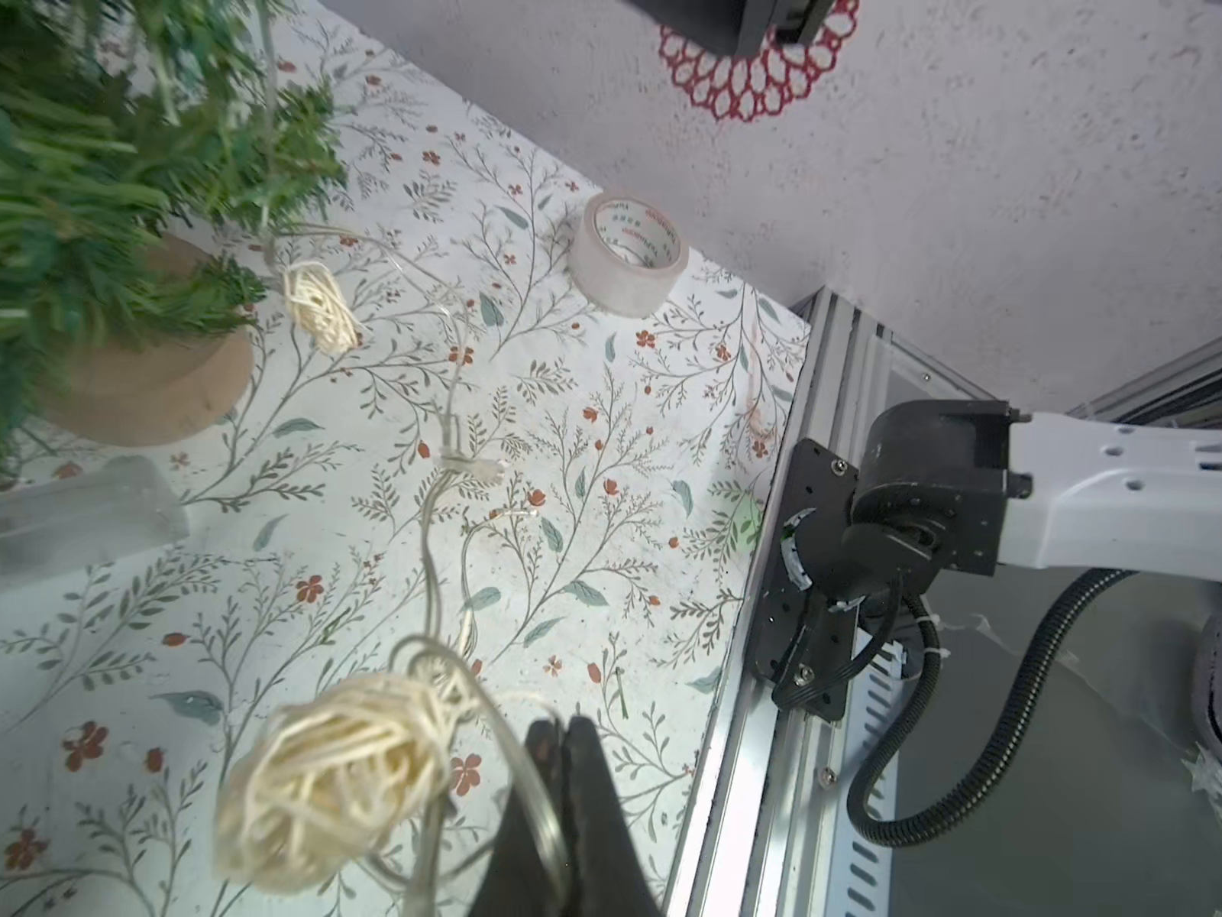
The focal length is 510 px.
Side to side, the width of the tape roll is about 9 centimeters.
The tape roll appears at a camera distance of 42 centimeters.
